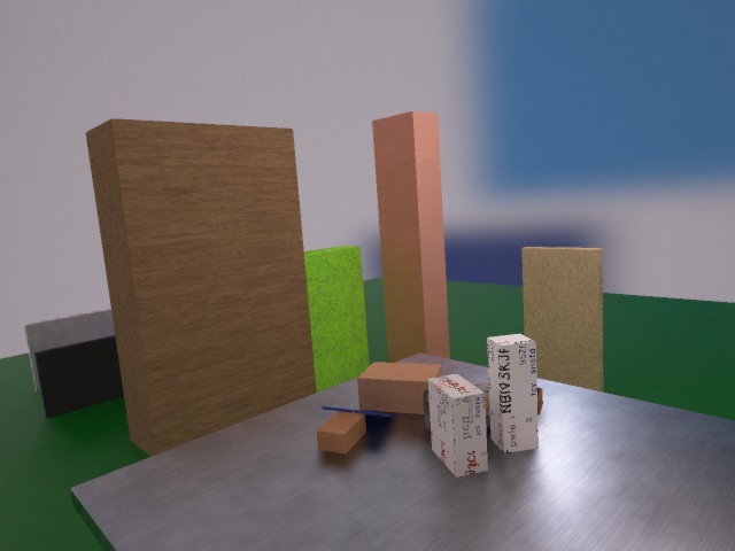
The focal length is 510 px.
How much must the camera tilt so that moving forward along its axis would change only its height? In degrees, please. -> 82
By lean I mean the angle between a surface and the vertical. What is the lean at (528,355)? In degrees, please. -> 0
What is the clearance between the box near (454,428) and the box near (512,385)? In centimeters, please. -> 4.2
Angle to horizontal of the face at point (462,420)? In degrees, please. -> 90
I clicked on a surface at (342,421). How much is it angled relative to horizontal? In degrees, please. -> 0
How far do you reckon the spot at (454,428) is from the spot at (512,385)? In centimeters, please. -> 11.0
